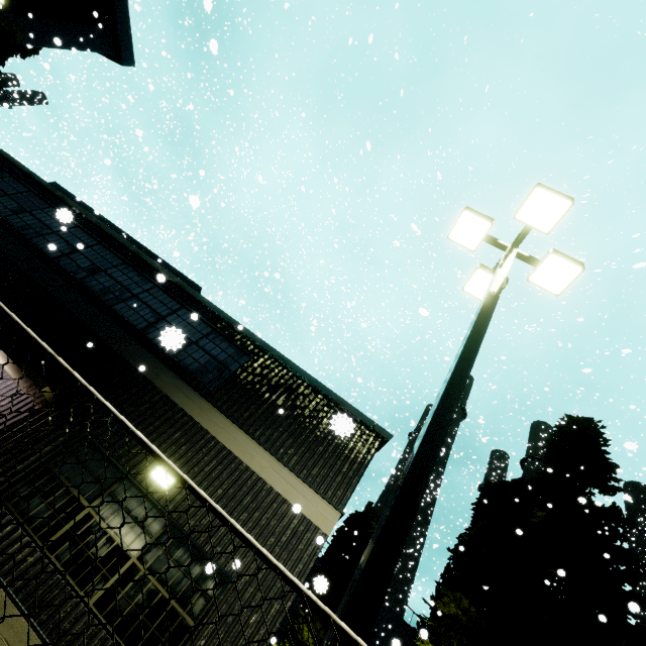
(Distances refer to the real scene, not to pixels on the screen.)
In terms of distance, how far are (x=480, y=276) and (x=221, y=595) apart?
7630 millimetres

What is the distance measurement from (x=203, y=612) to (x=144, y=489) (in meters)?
2.24

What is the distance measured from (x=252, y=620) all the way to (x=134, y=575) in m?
2.04

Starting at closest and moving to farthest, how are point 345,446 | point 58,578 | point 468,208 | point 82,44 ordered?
1. point 58,578
2. point 468,208
3. point 345,446
4. point 82,44

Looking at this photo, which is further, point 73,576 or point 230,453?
point 230,453

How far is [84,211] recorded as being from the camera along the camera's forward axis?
431 inches

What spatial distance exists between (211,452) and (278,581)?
2.62 m

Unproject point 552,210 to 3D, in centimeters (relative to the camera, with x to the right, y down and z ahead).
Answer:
(408, -200, 573)

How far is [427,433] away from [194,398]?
6095 millimetres

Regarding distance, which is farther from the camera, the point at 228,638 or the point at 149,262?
the point at 149,262

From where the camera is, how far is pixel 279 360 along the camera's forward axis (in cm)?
876

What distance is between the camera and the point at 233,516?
19.8ft

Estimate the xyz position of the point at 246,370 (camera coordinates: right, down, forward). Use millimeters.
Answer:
(-1969, 1239, 8344)

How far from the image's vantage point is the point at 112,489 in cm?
598

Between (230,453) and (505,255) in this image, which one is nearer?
(505,255)

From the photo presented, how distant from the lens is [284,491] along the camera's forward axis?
6570 mm

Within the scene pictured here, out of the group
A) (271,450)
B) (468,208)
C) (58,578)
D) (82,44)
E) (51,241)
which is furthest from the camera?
(82,44)

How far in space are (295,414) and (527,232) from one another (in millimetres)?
6249

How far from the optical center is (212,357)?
28.0 ft

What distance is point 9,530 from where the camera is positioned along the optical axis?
5141 millimetres

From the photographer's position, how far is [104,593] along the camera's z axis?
16.5ft

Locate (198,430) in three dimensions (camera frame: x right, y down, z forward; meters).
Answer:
(-2.69, 2.32, 6.98)

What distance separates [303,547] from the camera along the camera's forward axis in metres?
5.98
